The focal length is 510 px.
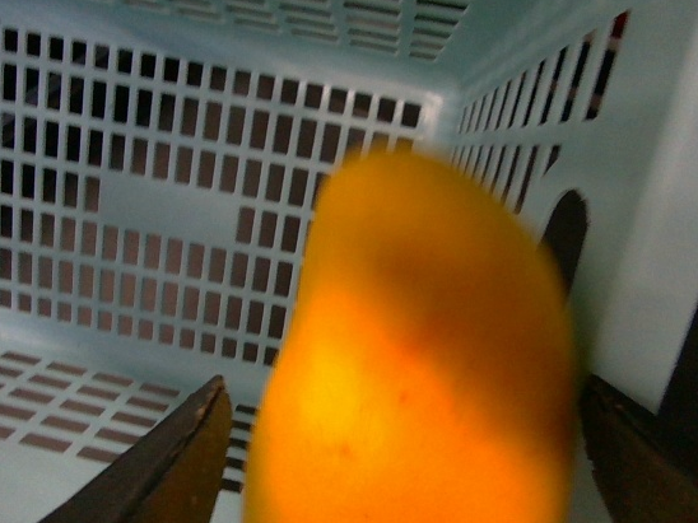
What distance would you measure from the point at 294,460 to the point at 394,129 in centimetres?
22.6

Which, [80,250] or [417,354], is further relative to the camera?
[80,250]

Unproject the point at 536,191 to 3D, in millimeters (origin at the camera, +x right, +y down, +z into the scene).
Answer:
(54, -20, 147)

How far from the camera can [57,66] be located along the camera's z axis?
0.285 metres

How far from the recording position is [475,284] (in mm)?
88

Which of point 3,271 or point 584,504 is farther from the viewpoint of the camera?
point 3,271

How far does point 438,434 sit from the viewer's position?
0.080 meters

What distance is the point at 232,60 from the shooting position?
27.8 cm

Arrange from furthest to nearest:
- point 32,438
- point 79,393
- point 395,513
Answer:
point 79,393, point 32,438, point 395,513

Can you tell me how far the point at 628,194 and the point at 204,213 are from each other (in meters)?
0.248

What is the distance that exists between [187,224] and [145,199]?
0.029 metres

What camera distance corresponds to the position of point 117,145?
0.978ft

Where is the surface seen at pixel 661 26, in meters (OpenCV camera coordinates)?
(0.058, -0.044, 0.094)

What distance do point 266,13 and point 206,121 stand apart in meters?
0.080

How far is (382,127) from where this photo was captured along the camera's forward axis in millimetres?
282

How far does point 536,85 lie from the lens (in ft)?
0.542

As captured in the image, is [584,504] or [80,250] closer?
[584,504]

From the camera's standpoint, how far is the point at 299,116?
0.944ft

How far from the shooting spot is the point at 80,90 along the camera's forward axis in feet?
0.956

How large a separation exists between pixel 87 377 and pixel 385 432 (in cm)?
27.5

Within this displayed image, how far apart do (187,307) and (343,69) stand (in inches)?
6.58

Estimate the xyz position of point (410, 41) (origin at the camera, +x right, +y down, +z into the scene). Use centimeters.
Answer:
(2.8, -10.0, 23.3)

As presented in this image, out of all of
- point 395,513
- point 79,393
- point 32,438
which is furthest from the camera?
point 79,393
